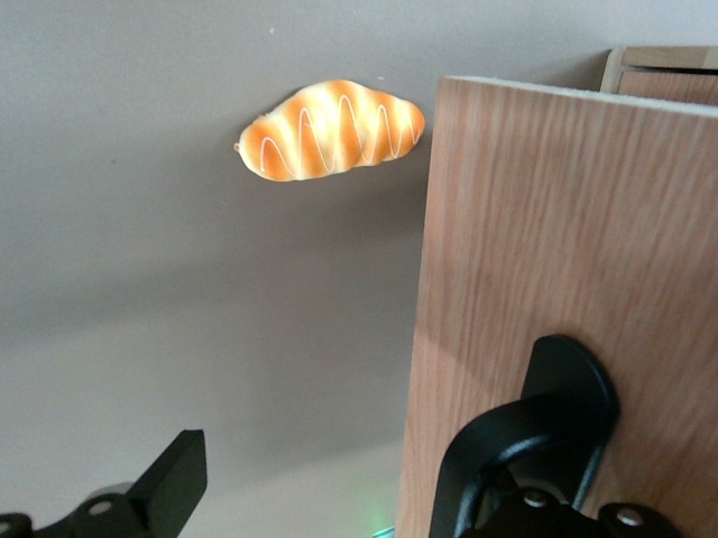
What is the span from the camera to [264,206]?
13.29 inches

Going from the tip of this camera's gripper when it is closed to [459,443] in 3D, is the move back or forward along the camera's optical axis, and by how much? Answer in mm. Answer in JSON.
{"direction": "back", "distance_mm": 37}

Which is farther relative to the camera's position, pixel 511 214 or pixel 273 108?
pixel 273 108

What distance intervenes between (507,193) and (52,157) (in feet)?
0.944

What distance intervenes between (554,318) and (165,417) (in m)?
0.375

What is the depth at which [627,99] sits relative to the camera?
10.8 centimetres

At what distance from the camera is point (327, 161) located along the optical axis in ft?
0.989

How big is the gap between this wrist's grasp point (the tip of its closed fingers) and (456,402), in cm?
5.7

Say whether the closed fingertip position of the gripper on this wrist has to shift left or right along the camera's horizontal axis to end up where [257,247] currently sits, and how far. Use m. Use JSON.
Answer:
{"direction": "left", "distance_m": 0.072}

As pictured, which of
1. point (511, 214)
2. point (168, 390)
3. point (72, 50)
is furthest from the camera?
point (168, 390)

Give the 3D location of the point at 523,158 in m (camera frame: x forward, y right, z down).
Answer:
(0.137, 0.051, -0.037)

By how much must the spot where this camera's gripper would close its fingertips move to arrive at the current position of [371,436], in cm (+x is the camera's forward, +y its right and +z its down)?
(33.1, 2.3, 13.1)

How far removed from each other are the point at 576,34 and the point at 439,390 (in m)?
0.326

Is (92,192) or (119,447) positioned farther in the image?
(119,447)

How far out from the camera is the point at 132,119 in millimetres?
284

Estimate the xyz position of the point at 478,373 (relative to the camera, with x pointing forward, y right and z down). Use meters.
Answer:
(0.169, 0.045, 0.038)

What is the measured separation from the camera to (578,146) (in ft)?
0.387

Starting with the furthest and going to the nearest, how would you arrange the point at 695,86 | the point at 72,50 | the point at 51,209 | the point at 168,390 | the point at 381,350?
the point at 381,350 > the point at 168,390 > the point at 695,86 > the point at 51,209 > the point at 72,50

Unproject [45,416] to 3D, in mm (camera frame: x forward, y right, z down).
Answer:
(358, -263, 117)

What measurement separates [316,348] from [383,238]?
122mm

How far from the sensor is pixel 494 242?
153mm

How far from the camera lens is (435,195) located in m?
0.185

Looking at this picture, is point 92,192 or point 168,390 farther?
point 168,390

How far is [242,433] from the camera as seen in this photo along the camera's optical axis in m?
0.432

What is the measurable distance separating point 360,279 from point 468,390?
0.743 feet

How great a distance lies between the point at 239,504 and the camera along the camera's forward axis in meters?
0.477

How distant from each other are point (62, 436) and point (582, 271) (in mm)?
429
